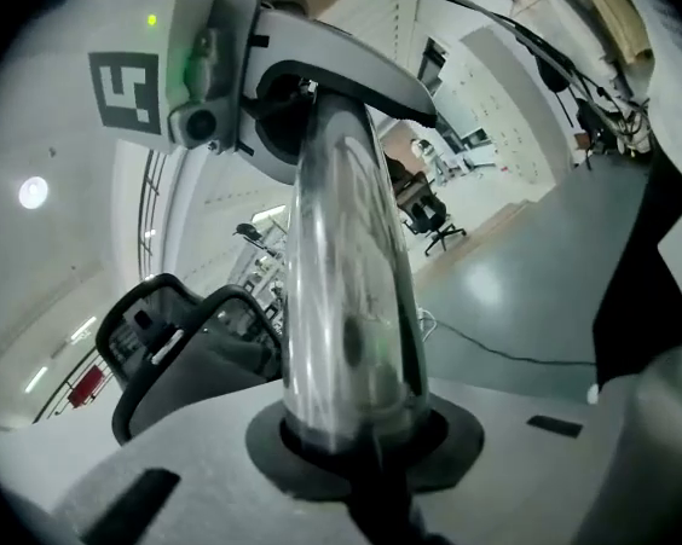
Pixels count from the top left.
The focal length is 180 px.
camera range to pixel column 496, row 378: 2 feet
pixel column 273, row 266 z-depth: 6 feet
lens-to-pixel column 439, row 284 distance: 5 feet
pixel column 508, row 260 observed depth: 3 feet
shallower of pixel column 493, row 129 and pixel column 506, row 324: Pixel column 506, row 324
